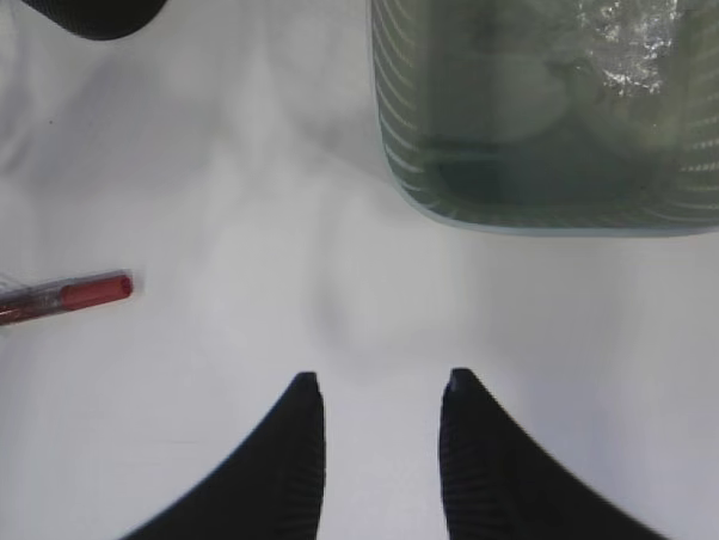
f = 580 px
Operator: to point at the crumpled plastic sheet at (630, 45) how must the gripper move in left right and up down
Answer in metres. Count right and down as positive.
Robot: 0.123, -0.052
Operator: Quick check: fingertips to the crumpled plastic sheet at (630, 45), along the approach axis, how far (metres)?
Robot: 0.194
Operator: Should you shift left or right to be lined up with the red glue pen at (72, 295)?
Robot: left
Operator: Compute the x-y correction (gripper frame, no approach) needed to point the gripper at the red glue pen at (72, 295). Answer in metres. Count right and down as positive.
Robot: -0.155, 0.067
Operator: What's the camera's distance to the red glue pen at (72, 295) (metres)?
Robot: 0.304
